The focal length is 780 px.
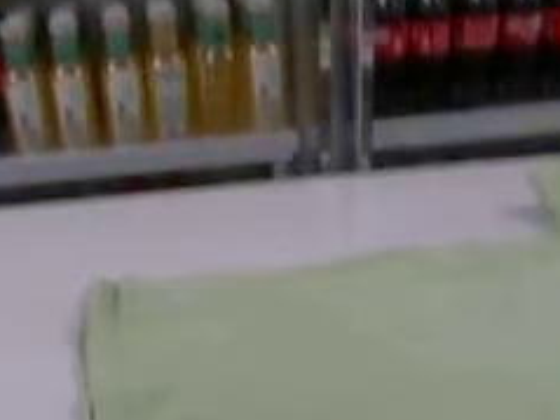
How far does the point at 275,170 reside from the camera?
1.379m

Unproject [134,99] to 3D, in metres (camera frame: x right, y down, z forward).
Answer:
(-0.219, -0.162, 1.160)

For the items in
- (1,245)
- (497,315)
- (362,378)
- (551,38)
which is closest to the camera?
(362,378)

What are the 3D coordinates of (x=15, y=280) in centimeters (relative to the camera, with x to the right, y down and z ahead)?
(-19.4, 5.0, 54.4)

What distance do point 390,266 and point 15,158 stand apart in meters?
0.753

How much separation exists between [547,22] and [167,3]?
575 mm

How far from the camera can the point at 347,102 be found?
1113 millimetres

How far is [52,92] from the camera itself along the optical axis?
1.145 metres

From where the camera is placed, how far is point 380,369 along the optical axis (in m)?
0.426

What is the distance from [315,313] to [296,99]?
0.742m

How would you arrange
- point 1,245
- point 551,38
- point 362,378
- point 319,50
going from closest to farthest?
1. point 362,378
2. point 1,245
3. point 319,50
4. point 551,38

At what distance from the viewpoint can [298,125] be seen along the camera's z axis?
1203 millimetres

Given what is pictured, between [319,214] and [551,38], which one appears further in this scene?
[551,38]

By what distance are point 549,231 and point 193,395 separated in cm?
33.3

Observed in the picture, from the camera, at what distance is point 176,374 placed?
419 millimetres

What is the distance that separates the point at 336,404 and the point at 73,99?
860 millimetres

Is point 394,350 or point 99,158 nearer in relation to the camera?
point 394,350

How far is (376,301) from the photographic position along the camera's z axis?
504 mm

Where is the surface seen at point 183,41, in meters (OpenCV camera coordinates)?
(-0.151, -0.255, 1.207)

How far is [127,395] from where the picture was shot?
1.318ft

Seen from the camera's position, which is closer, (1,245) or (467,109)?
(1,245)

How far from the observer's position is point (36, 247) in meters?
0.602

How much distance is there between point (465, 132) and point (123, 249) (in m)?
0.798
